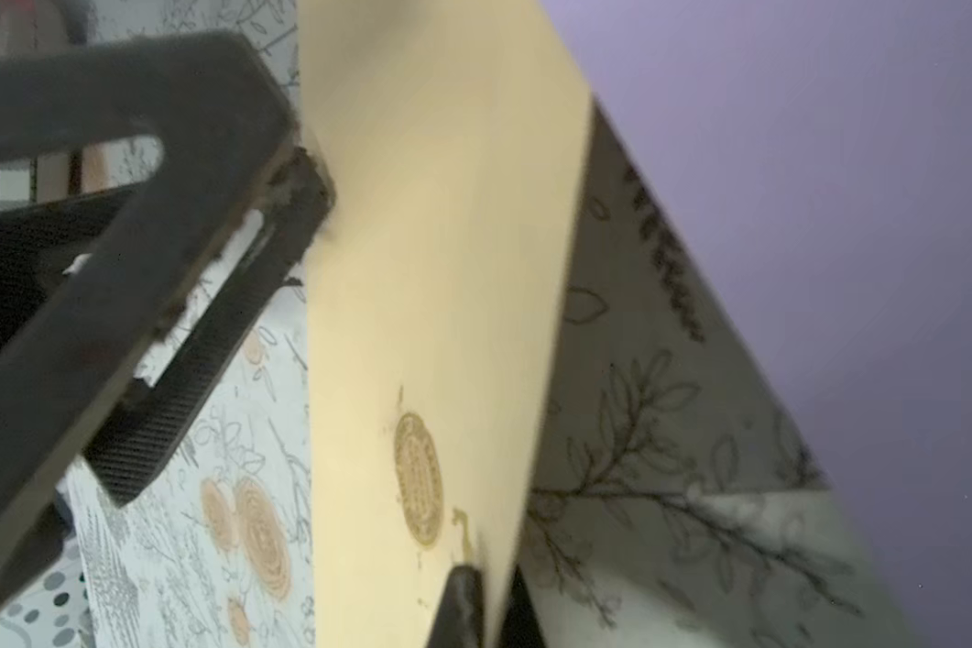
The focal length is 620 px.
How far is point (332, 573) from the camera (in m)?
0.172
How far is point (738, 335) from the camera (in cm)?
8.0
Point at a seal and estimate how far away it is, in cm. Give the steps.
Location: (417, 477)
Endpoints: (408, 413), (430, 548)
Size in pixels = sqrt((430 - 408)**2 + (548 - 413)**2) = 137 px
Actual size ~ 2.8 cm
Depth = focal length * actual size / size in pixels = 620 * 2.8 / 137 = 12.7 cm
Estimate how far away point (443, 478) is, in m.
0.126
